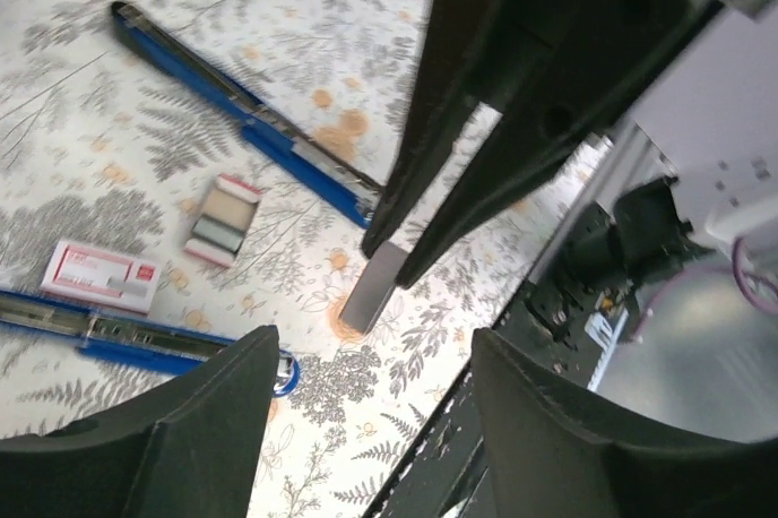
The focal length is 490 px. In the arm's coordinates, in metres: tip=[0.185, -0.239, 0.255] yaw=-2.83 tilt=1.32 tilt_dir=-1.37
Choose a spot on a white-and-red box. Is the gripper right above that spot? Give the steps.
White-and-red box: at (95, 275)
Going straight down, the gripper lands at: (238, 422)
Gap right in the image ≈ -0.111 m
Gap up in the image ≈ 0.089 m
Image right, in the arm's axes = (cos(yaw), sin(yaw)) = (cos(-2.83), sin(-2.83)) = (-0.952, -0.307)
Image up, in the arm's axes = (-sin(yaw), cos(yaw)) = (0.307, -0.952)
Move = gap right × image right + gap up × image up = -0.111 × (-0.952, -0.307) + 0.089 × (0.307, -0.952) = (0.133, -0.051) m
New position = tip + move = (0.185, -0.239) + (0.133, -0.051) = (0.318, -0.290) m
Length of the move = √(0.133² + (-0.051)²) = 0.142 m
Lined up (within 0.02 m)? 0.142 ≥ 0.02, so no
